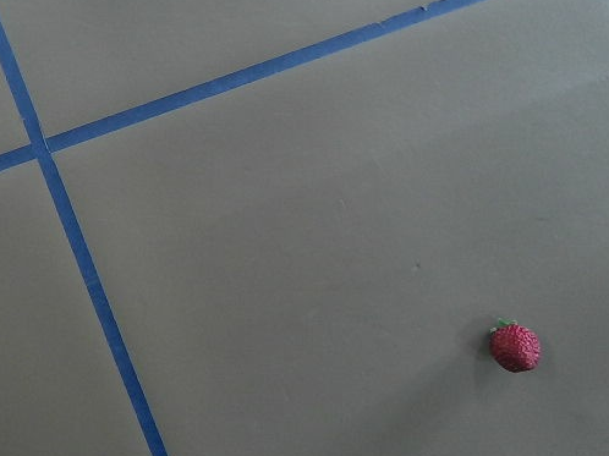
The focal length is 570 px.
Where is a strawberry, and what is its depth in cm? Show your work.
Pixel: (515, 346)
Edge pixels: (503, 367), (524, 327)
Apparent size = √((524 − 503)² + (367 − 327)²) = 45 px
Real size ≈ 3.0 cm
Distance = focal length × real size / apparent size = 570 × 3.0 / 45 = 38.0 cm
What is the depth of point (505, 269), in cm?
38.7
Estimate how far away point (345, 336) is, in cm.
38.2
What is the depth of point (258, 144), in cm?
37.3
